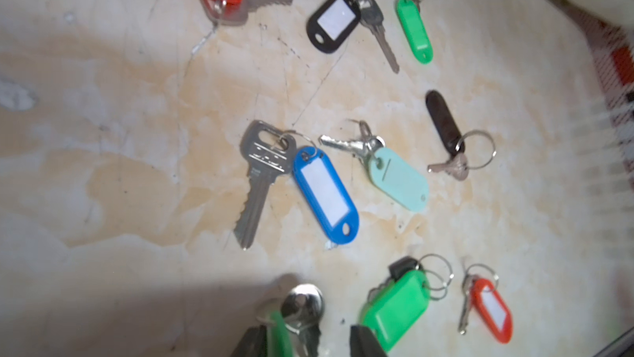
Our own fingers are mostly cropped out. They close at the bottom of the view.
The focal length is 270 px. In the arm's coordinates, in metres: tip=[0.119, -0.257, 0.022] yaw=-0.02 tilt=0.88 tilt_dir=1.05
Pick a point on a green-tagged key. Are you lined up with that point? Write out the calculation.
Green-tagged key: at (408, 4)
Where the gripper would land if lowered straight down: (293, 334)
Error right in the picture: about 0.094 m
Error up in the picture: about 0.204 m
Picture right, in the arm's axes = (cos(yaw), sin(yaw)) = (cos(-0.02), sin(-0.02)) = (1.000, -0.020)
Picture up, in the arm's axes = (-sin(yaw), cos(yaw)) = (0.020, 1.000)
Move = error right * picture right + error up * picture up = 0.094 * (1.000, -0.020) + 0.204 * (0.020, 1.000) = (0.098, 0.202) m
Target = tip + move = (0.119, -0.257) + (0.098, 0.202) = (0.217, -0.055) m
Length of the move = sqrt(0.098^2 + 0.202^2) = 0.225 m
Lined up (within 0.02 m)? 0.225 >= 0.02, so no
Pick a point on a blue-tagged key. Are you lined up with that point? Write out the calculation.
Blue-tagged key: at (314, 172)
Where the gripper would land if lowered straight down: (293, 334)
Error right in the picture: about 0.011 m
Error up in the picture: about 0.064 m
Picture right, in the arm's axes = (cos(yaw), sin(yaw)) = (cos(-0.02), sin(-0.02)) = (1.000, -0.020)
Picture up, in the arm's axes = (-sin(yaw), cos(yaw)) = (0.020, 1.000)
Move = error right * picture right + error up * picture up = 0.011 * (1.000, -0.020) + 0.064 * (0.020, 1.000) = (0.012, 0.064) m
Target = tip + move = (0.119, -0.257) + (0.012, 0.064) = (0.131, -0.193) m
Length of the move = sqrt(0.012^2 + 0.064^2) = 0.065 m
Lined up (within 0.02 m)? 0.065 >= 0.02, so no
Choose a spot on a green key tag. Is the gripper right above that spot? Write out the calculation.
Green key tag: at (395, 178)
Where the gripper would land if lowered straight down: (293, 334)
Error right in the picture: about 0.069 m
Error up in the picture: about 0.072 m
Picture right, in the arm's axes = (cos(yaw), sin(yaw)) = (cos(-0.02), sin(-0.02)) = (1.000, -0.020)
Picture up, in the arm's axes = (-sin(yaw), cos(yaw)) = (0.020, 1.000)
Move = error right * picture right + error up * picture up = 0.069 * (1.000, -0.020) + 0.072 * (0.020, 1.000) = (0.070, 0.071) m
Target = tip + move = (0.119, -0.257) + (0.070, 0.071) = (0.189, -0.186) m
Length of the move = sqrt(0.070^2 + 0.071^2) = 0.100 m
Lined up (within 0.02 m)? 0.100 >= 0.02, so no
